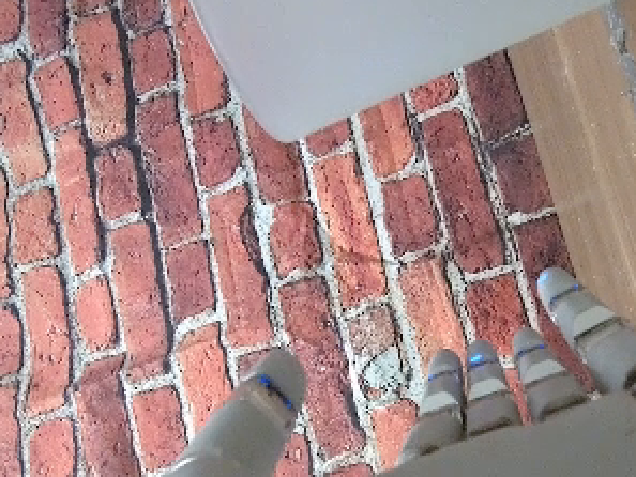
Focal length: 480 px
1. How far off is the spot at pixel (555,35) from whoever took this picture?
Roughly 35.8 cm
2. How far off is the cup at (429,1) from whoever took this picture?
Roughly 14.8 cm
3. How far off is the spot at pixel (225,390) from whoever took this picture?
Roughly 56.5 cm
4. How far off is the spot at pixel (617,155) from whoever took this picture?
Roughly 28.1 cm
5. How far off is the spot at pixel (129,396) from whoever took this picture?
Roughly 60.4 cm
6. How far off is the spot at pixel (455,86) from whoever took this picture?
Roughly 56.5 cm
